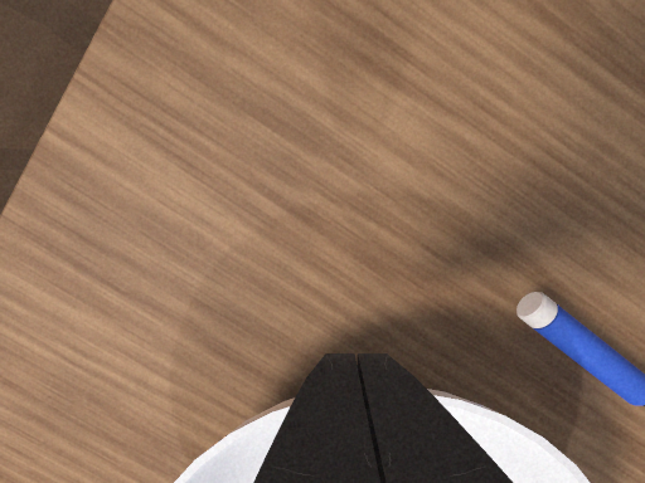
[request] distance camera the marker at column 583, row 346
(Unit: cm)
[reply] Roughly 16.5 cm from the viewpoint.
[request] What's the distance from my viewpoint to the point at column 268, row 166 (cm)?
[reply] Around 16.7 cm.
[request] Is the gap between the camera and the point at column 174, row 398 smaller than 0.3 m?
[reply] yes
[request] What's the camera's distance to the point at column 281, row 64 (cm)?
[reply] Its depth is about 15.9 cm.
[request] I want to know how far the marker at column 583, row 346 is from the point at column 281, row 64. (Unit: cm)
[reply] Just about 18.2 cm.
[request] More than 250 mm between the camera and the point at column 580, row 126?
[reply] no
